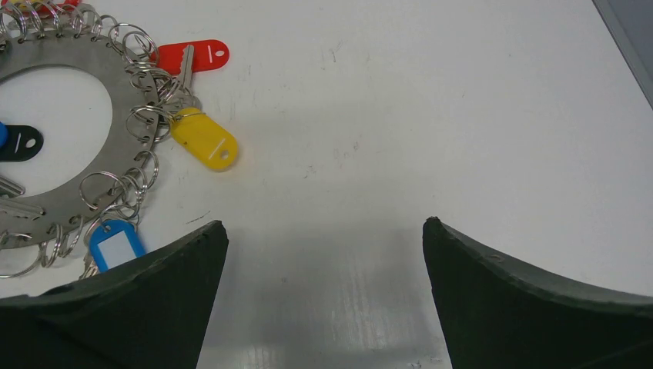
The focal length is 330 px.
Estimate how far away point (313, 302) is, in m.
0.161
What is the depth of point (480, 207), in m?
0.181
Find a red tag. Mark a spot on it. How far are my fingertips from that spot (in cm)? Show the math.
Where the fingertips would meet: pixel (324, 227), depth ≈ 14.9 cm
Red tag: pixel (212, 51), depth ≈ 21.0 cm
Ahead = object depth − fingertip depth = 21.0 − 14.9 = 6.1 cm
Right of the fingertips ≈ -7.2 cm
Down from the fingertips ≈ -10.4 cm
Total distance = √(ahead² + right² + down²) = √(6.1² + (-7.2)² + (-10.4)²) = 14.0 cm
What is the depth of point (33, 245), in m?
0.167
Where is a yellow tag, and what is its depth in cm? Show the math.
Location: (209, 142)
Edges: (192, 154), (217, 123)
Size in pixels = √((217 − 192)² + (154 − 123)²) = 40 px
True size ≈ 2.2 cm
Depth = focal length × true size ÷ size in pixels = 330 × 2.2 ÷ 40 = 18.2 cm
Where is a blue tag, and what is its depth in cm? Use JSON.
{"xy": [116, 247], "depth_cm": 16.1}
